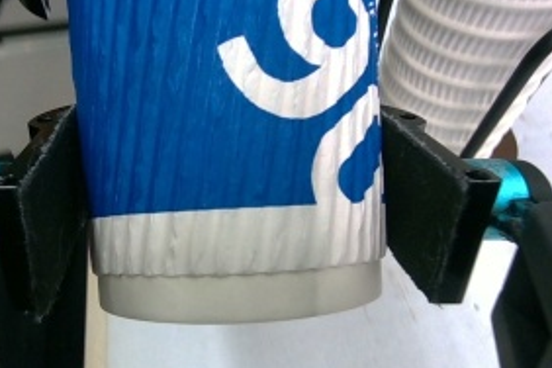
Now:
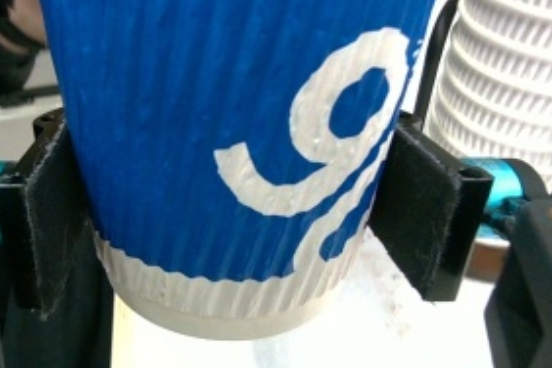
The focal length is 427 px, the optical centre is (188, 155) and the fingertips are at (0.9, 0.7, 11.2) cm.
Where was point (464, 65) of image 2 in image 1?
[417, 10]
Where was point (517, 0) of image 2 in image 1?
out of view
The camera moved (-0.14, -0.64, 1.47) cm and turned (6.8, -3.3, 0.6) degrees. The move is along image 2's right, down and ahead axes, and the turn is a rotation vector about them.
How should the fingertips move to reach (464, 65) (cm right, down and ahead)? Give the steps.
Match in image 1: (417, 10)
Lens distortion: small
With the camera's turn undone = (417, 10) rotated by (-6.8, 3.3, -0.6) degrees = (440, 58)
Disparity in x = 440 - 464 = -24 px
Pixels from centre = 440 - 188 = 252 px
Depth = (focal length · move right - pixels from centre · move ahead) / disparity = (427 · (-0.14) - 252 · 1.47) / (-24) = (-59.78 - 370.44) / (-24) = -430.22 / (-24) = 17.9 cm
Right of the camera = (x - centre x) · depth / focal length = (464 - 188) · 17.9 / 427 = 11.6 cm
Down from the camera = (y - centre y) · depth / focal length = (65 - 155) · 17.9 / 427 = -3.8 cm
Offset = (right, down, depth) - fingertips = (11.6, -3.8, 17.9) - (0.9, 0.7, 11.2) = (10.7, -4.5, 6.7) cm
Between the fingers? no
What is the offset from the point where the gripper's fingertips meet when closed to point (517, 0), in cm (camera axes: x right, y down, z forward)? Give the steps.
Match in image 1: out of view, so can't triangulate
Depth ≈ 15.5 cm
Right of the camera ≈ 12.1 cm
Down from the camera ≈ -5.7 cm
Offset = (right, down, depth) - fingertips = (12.1, -5.7, 15.5) - (0.9, 0.7, 11.2) = (11.2, -6.4, 4.3) cm
Between the fingers? no
